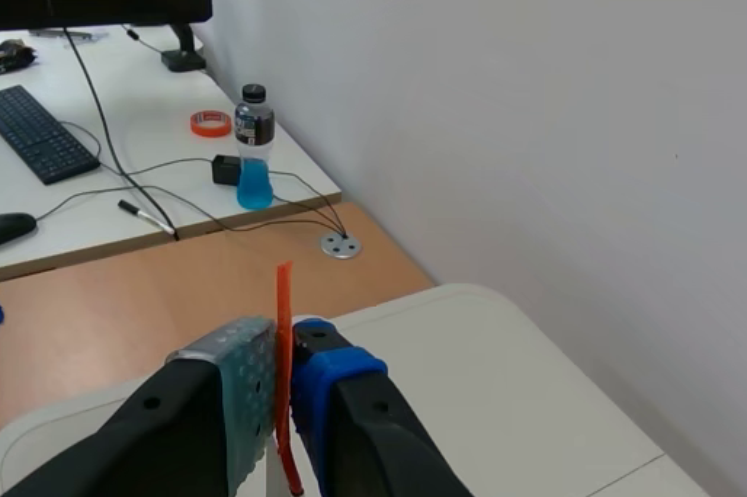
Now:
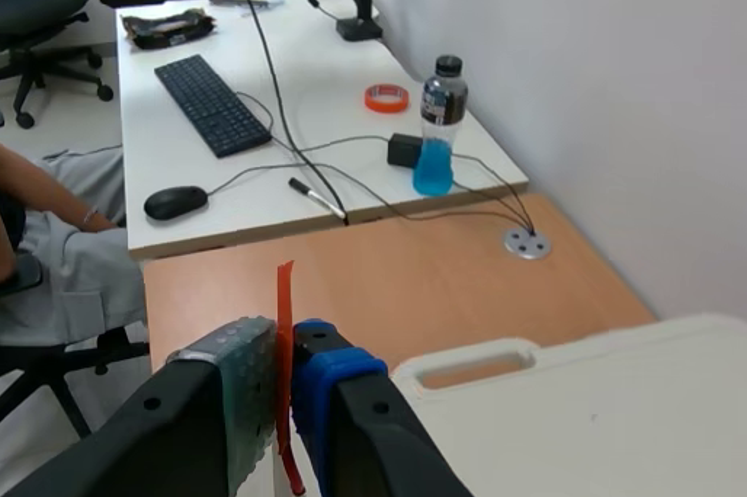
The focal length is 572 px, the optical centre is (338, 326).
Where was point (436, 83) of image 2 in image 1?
[245, 108]
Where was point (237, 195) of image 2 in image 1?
[67, 219]
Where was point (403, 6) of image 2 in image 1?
[223, 39]
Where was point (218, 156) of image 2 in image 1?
[45, 182]
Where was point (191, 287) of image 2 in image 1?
[23, 308]
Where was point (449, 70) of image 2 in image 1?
[255, 97]
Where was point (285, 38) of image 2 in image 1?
[111, 69]
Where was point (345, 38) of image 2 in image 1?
[170, 69]
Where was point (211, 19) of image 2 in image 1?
[31, 50]
